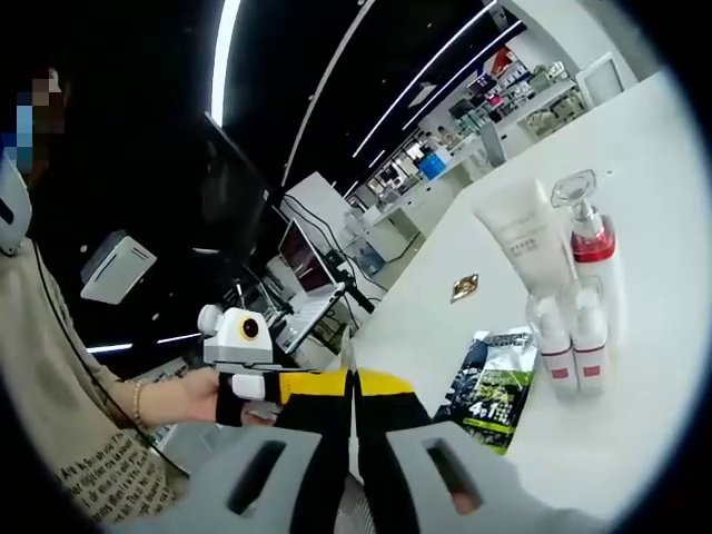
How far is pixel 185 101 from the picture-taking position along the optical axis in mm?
1212

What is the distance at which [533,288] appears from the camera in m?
0.148

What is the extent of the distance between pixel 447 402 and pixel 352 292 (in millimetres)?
645

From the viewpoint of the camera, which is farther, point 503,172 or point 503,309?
point 503,172

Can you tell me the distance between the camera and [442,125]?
456.2 centimetres

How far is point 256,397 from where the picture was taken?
16.0 cm

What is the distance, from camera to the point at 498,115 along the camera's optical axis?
10.660 ft

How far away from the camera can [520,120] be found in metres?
1.451

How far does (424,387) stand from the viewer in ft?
0.975

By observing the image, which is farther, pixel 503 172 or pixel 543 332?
pixel 503 172

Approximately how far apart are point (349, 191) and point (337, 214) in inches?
41.06

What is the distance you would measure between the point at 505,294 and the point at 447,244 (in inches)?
15.32

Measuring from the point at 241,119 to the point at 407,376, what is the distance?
2921 mm

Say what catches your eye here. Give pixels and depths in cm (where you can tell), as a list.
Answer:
- white squeeze tube (515,238): 14.1 cm
- red collar (590,238)

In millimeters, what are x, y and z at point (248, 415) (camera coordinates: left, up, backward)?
(112, -160, -196)

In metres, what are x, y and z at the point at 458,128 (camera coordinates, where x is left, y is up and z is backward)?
(-2.475, 3.242, -4.388)

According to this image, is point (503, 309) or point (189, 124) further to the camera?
point (189, 124)

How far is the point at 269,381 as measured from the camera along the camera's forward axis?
164 millimetres
